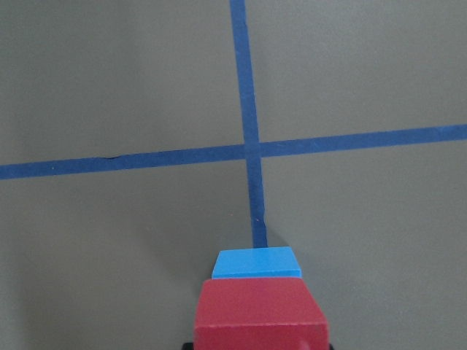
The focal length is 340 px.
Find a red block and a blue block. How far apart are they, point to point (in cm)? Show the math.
Red block: at (259, 314), depth ≈ 13.5 cm
Blue block: at (257, 263), depth ≈ 19.8 cm
Difference across the image ≈ 0.5 cm
Depth difference = 19.8 − 13.5 = 6.3 cm
Straight-line distance = √(difference across the image² + depth difference²) = √(0.5² + 6.3²) = 6.3 cm
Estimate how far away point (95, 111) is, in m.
0.23
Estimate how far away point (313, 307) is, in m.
0.14
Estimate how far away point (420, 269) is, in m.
0.23
